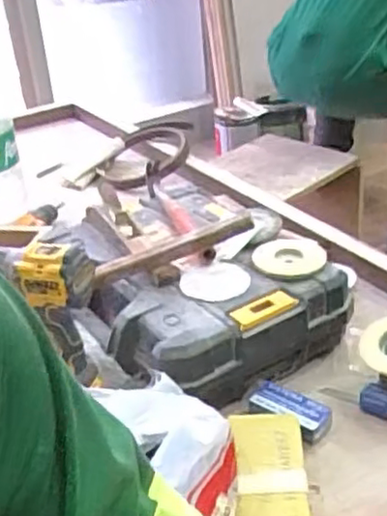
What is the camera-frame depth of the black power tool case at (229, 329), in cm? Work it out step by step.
Edges: (119, 366), (350, 286)
Physical size parallel to the image plane ≈ 33.4 cm
Size in pixels = √((350 − 119)² + (366 − 286)²) = 244 px
Focal length ≈ 690 px
Distance from the camera = focal length × physical size / size in pixels = 690 × 33.4 / 244 = 94.5 cm
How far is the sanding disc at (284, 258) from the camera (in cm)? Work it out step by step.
Edges: (250, 259), (328, 257)
Physical size parallel to the image plane ≈ 11.0 cm
Size in pixels = √((328 − 250)² + (259 − 257)²) = 78 px
Distance from the camera = focal length × physical size / size in pixels = 690 × 11.0 / 78 = 97.3 cm
